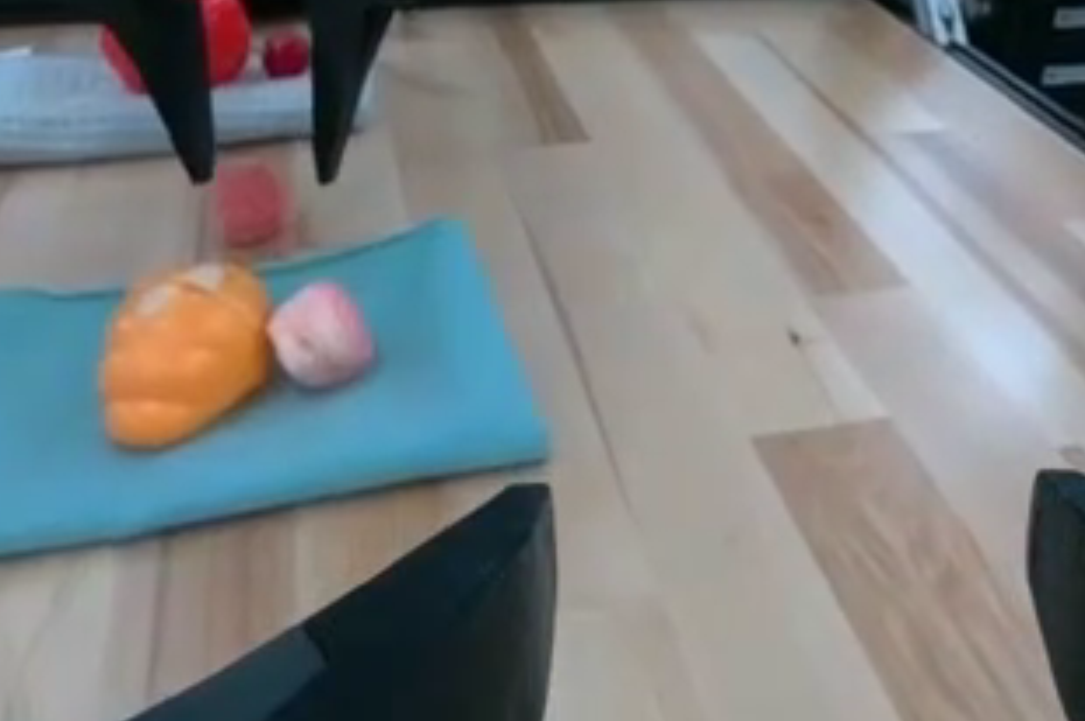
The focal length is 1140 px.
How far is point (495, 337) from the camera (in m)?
0.358
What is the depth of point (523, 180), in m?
0.489
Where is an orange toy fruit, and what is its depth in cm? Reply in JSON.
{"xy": [187, 341], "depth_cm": 31.6}
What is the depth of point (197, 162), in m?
0.417
